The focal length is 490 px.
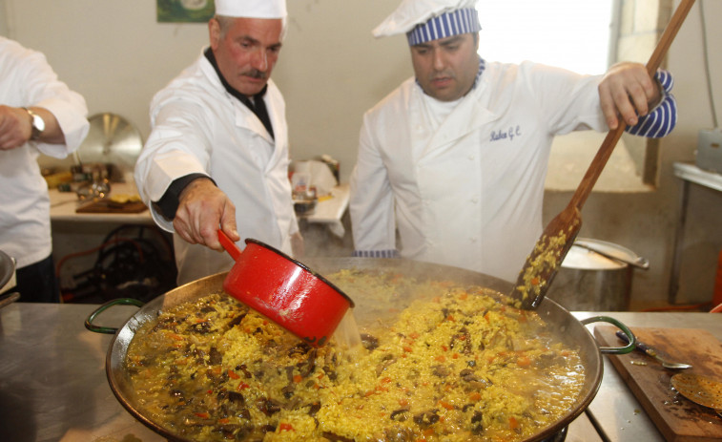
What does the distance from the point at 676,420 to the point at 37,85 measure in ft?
9.33

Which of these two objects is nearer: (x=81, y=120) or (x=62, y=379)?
(x=62, y=379)

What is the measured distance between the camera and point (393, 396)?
1283 mm

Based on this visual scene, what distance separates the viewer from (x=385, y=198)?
2699 mm

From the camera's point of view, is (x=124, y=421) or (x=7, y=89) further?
(x=7, y=89)

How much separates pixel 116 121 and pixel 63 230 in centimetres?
126

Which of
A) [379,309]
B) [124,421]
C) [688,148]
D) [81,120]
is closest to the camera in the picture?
[124,421]

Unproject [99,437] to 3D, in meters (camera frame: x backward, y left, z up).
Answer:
(-1.30, 0.69, -0.57)

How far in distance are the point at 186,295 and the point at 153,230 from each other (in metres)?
3.27

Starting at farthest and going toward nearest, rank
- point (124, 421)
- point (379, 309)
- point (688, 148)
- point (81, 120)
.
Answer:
point (688, 148) → point (81, 120) → point (379, 309) → point (124, 421)

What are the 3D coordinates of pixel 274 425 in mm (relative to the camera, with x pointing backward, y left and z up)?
(-1187, 208, -490)

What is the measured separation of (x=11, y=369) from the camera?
1.59m

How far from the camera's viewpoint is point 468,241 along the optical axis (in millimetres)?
2436

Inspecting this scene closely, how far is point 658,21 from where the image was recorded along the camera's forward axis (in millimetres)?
3969

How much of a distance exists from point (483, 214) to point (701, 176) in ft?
8.05

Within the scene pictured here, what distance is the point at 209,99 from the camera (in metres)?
2.41

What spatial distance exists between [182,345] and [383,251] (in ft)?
4.28

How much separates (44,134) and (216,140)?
73 cm

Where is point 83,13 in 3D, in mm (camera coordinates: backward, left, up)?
(-4598, 2581, 1925)

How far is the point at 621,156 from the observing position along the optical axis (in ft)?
14.9

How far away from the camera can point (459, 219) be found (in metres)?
2.43

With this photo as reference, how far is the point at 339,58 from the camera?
4535mm
